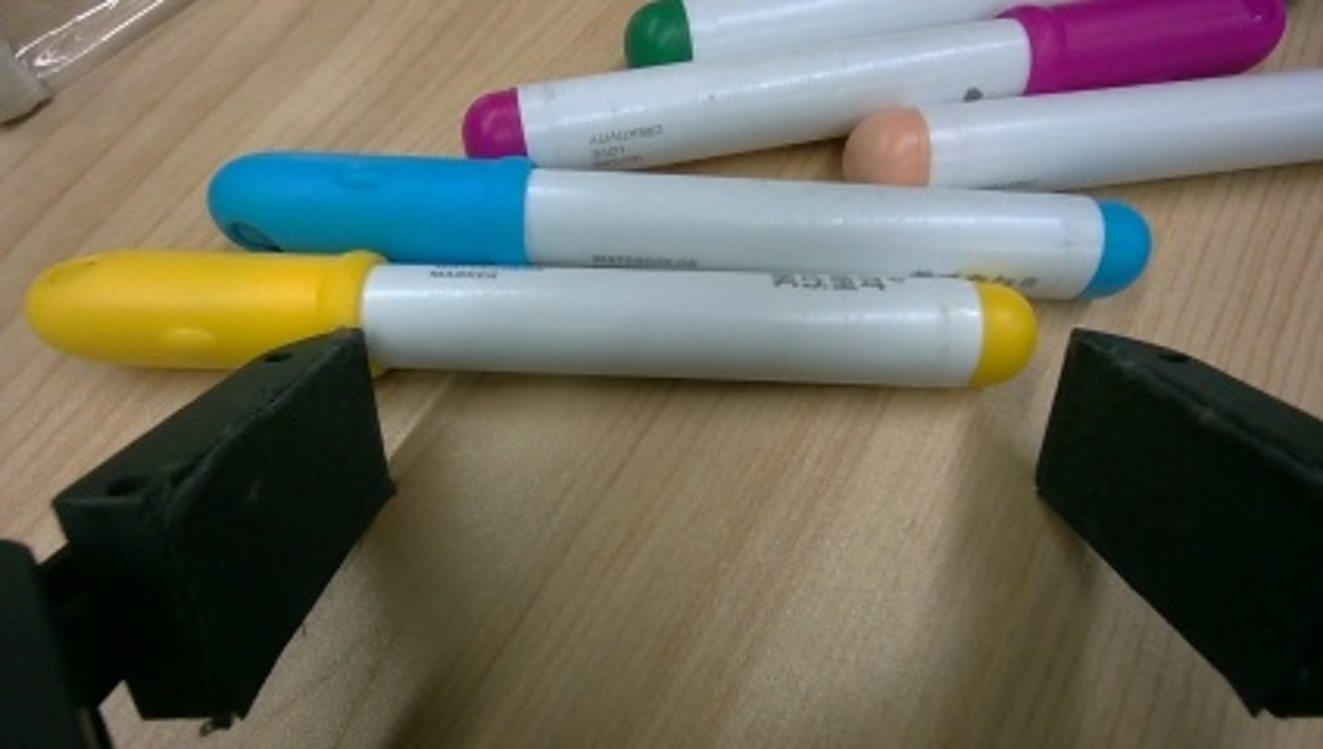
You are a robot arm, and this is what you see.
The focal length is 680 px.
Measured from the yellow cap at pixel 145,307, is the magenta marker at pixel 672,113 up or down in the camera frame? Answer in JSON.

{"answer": "up"}

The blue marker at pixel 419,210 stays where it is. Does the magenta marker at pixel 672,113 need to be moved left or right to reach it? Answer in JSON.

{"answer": "left"}

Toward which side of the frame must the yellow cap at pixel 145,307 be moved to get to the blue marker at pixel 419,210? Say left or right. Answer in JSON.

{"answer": "right"}

